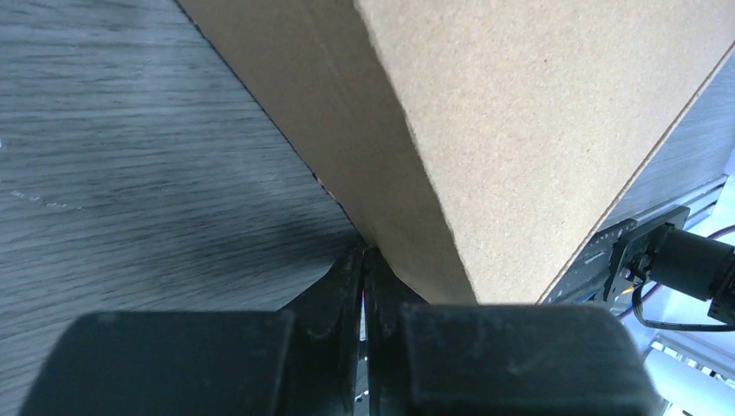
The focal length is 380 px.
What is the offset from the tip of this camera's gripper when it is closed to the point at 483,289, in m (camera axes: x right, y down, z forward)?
(0.035, 0.004, -0.046)

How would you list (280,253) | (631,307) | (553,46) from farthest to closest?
(631,307) → (280,253) → (553,46)

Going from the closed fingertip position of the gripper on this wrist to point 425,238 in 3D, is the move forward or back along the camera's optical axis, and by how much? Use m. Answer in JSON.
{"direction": "back", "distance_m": 0.051}

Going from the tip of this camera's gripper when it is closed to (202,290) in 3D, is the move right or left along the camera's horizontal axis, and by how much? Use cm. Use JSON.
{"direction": "left", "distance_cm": 4.9}

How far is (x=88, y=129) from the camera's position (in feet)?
0.283

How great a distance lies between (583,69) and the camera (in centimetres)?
9.3

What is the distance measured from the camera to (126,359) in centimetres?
3.1

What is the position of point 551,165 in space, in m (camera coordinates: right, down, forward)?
(0.049, -0.012, 0.099)

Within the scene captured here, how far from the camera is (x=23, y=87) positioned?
77 mm

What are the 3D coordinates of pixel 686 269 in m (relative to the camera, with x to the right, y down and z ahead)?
(0.317, 0.058, 0.369)

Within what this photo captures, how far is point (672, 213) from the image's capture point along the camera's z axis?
0.430 m

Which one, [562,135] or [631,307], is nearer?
[562,135]

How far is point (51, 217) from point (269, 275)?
0.204 feet

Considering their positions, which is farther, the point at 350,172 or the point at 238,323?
the point at 350,172

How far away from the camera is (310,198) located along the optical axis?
130mm

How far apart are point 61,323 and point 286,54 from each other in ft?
0.297

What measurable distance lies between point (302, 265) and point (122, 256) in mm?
57

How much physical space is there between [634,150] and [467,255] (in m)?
0.086

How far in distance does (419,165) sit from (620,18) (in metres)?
0.074

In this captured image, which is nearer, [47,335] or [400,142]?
[400,142]

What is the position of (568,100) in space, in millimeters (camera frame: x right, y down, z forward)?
(51, -28, 94)

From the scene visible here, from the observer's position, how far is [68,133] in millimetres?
84

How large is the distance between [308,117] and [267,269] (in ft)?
0.199

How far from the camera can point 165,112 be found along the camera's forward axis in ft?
0.310

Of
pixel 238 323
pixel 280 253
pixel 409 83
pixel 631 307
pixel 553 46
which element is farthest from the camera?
pixel 631 307

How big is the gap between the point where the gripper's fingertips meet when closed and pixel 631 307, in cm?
46.0

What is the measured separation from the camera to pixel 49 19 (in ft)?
0.251
